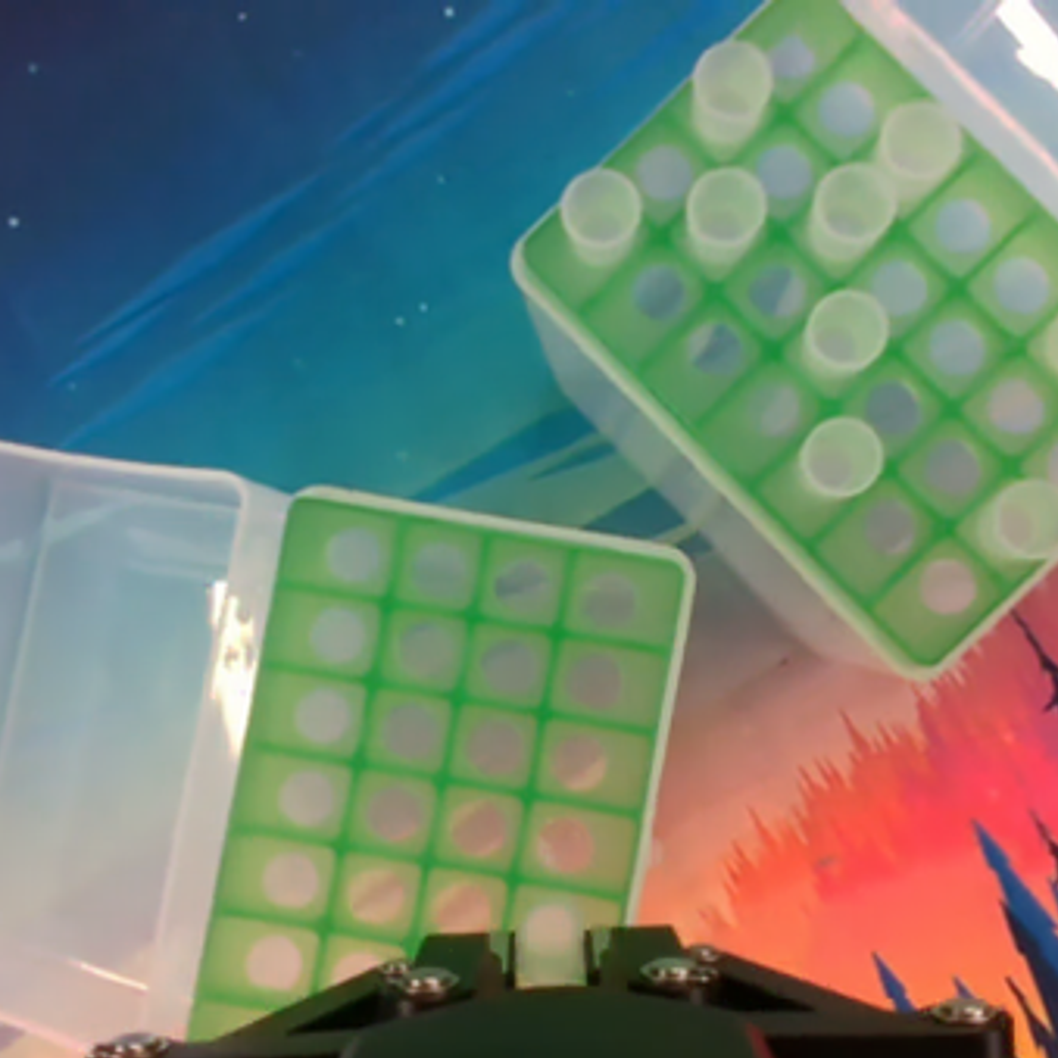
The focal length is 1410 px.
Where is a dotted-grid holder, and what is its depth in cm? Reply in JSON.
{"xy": [472, 644], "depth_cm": 28.8}
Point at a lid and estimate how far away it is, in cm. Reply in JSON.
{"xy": [57, 703], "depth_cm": 42.3}
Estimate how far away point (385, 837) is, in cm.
28.7
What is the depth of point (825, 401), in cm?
28.7
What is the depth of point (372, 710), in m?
0.287
